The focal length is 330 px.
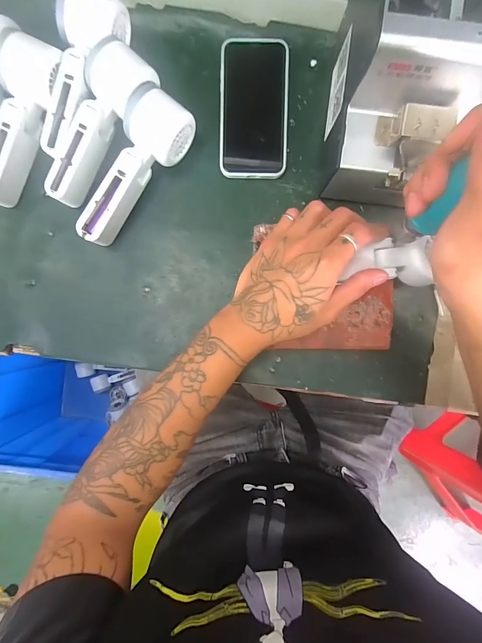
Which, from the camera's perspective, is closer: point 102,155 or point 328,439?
point 102,155

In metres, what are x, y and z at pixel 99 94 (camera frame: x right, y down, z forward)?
(-0.146, -0.234, 0.347)

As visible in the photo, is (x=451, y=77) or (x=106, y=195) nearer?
(x=451, y=77)

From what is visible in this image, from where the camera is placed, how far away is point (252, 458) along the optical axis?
0.497 meters

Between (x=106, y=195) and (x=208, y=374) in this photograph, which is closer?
(x=208, y=374)

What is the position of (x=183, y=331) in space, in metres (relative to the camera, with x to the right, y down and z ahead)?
(-0.067, 0.012, 0.382)

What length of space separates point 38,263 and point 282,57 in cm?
35.8

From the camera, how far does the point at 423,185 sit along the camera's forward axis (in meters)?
0.233

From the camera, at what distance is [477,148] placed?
178 mm

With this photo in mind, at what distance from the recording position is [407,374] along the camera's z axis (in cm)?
38.8

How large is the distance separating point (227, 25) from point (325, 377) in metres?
0.408

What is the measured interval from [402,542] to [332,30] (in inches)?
54.88

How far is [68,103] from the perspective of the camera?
34.1 cm

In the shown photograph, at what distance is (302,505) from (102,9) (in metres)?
0.553

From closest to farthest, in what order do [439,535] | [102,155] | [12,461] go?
[102,155]
[12,461]
[439,535]

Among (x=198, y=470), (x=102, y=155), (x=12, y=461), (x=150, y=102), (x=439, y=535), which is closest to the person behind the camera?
(x=150, y=102)

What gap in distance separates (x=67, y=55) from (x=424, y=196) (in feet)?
1.195

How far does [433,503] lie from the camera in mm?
1120

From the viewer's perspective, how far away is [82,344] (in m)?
0.387

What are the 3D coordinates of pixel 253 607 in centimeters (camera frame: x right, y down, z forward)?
(0.9, 21.0, 23.6)

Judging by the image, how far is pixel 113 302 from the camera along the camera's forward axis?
38.6 cm

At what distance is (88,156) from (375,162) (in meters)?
0.291

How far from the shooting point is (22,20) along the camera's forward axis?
1.309 ft
